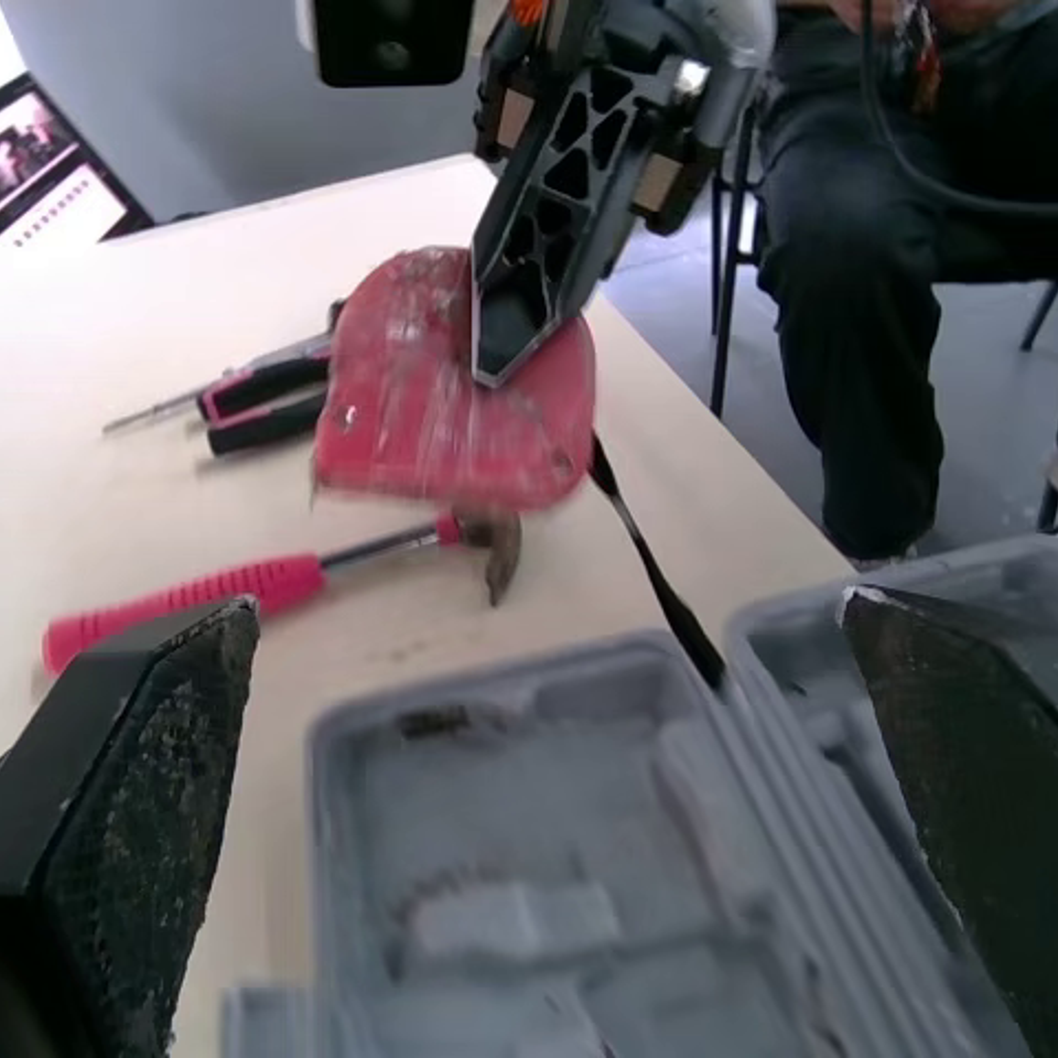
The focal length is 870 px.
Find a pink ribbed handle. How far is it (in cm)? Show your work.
Pixel: (283, 583)
Edges: (42, 647), (323, 571)
Size in the image = √((323 − 42)² + (647 − 571)²) = 291 px
Real size ≈ 9.9 cm
Distance = focal length × real size ÷ size in the image = 870 × 9.9 ÷ 291 = 29.6 cm
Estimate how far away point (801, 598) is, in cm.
25.7
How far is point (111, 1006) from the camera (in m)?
0.06
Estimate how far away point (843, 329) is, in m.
0.90
